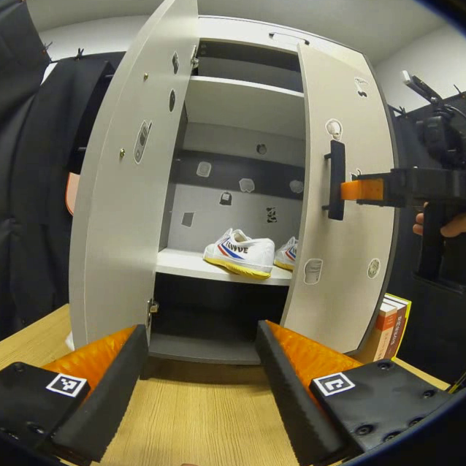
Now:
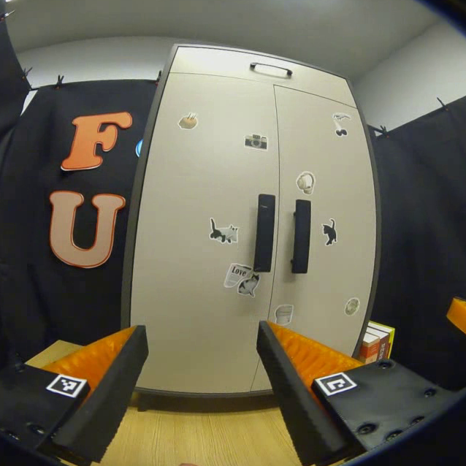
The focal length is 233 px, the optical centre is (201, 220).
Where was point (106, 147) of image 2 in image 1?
hidden
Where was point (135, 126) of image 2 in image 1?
hidden
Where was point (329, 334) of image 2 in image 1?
[351, 299]
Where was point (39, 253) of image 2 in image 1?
[54, 215]
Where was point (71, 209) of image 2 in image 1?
hidden
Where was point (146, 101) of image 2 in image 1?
hidden
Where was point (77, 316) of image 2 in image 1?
hidden
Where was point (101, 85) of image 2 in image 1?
[122, 55]
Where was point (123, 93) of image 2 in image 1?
hidden
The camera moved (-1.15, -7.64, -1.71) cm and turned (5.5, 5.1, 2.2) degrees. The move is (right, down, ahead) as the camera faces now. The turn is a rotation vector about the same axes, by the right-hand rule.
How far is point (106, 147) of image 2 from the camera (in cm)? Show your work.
Match in image 1: hidden, so can't triangulate
Estimated depth ≈ 87.9 cm
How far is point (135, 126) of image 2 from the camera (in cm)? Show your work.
Match in image 1: hidden, so can't triangulate
Estimated depth ≈ 91.2 cm
